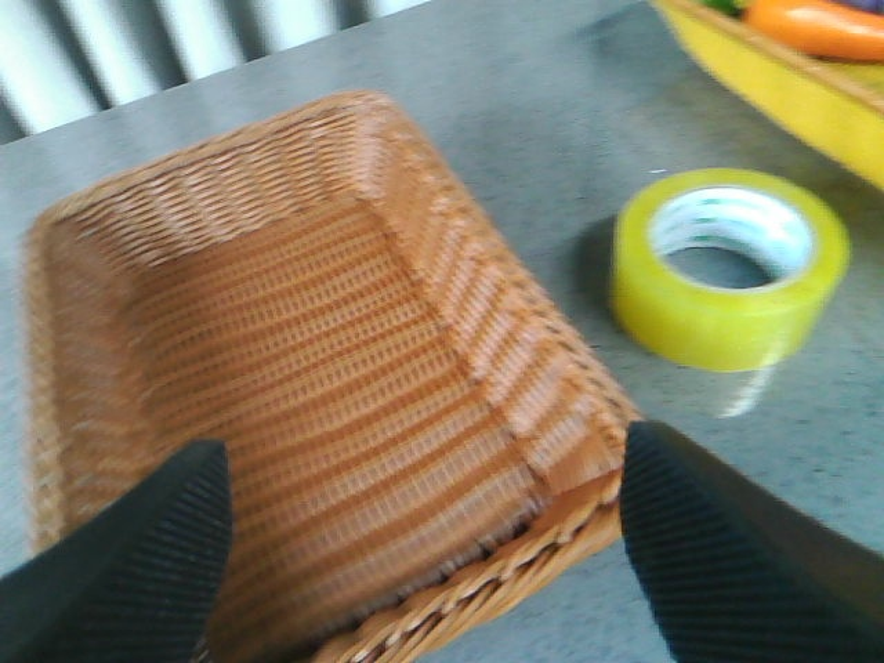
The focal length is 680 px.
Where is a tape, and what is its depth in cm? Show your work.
Position in the image: (747, 213)
Edges: (707, 369), (747, 171)
Apparent span = √((747 - 707)² + (369 - 171)²) = 202 px
Physical span ≈ 11.7 cm
Distance from the camera = focal length × physical span / apparent span = 680 × 11.7 / 202 = 39.4 cm
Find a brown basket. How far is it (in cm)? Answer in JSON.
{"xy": [293, 290], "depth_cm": 41.5}
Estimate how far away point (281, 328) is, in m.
0.401
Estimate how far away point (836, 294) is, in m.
0.388
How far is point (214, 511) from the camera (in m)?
0.099
